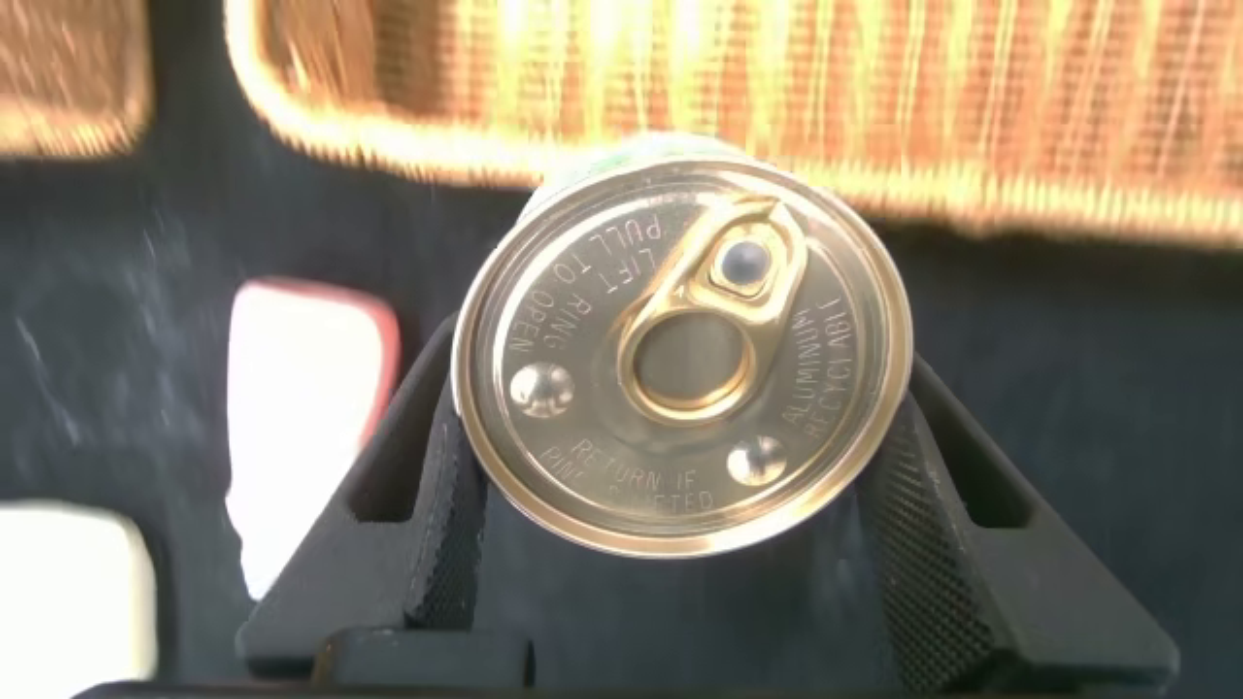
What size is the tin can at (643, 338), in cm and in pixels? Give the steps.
Actual span ≈ 6.8 cm
Opposite edges: (488, 261), (872, 453)
Apparent span = √((872 - 488)² + (453 - 261)²) = 429 px
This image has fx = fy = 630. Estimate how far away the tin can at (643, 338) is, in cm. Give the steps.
Distance = focal length × actual span / apparent span = 630 × 6.8 / 429 = 10.0 cm
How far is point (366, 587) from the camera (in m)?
0.075
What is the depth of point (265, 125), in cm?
22.7
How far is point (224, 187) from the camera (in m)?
0.233
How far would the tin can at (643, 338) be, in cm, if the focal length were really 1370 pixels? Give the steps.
Distance = focal length × actual span / apparent span = 1370 × 6.8 / 429 = 21.7 cm
